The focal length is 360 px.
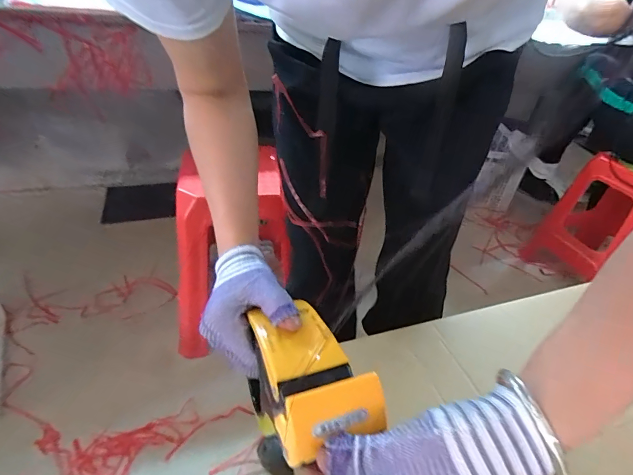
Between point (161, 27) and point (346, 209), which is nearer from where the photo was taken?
point (161, 27)

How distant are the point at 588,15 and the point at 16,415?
6.434 ft

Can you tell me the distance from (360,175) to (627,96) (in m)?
1.107

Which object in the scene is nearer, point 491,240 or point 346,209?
point 346,209

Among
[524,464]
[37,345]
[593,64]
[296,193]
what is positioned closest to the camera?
[524,464]

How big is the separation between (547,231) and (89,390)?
1647 mm

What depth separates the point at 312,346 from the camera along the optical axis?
0.890 ft

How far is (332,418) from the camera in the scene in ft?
0.716

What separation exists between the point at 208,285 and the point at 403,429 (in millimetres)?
731

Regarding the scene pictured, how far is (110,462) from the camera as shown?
788mm

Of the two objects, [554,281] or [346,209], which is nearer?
[346,209]

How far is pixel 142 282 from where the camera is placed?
4.088 ft

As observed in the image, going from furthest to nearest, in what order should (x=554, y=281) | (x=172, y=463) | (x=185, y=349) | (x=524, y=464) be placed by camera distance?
(x=554, y=281)
(x=185, y=349)
(x=172, y=463)
(x=524, y=464)

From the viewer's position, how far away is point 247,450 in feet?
2.606

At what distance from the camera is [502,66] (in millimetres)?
461

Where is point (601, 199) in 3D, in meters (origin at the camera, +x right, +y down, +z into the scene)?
(1.235, -0.165, 1.531)

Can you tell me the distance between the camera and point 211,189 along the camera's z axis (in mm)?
384

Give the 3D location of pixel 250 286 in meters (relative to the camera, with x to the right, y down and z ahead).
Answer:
(-0.056, 0.042, 0.311)

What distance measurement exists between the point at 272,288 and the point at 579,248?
4.577ft

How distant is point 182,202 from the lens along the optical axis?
0.785 m

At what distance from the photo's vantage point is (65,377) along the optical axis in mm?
1014

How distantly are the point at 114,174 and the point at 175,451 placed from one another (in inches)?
56.14

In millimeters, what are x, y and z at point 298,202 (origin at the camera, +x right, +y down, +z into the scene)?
(-26, -53, 536)
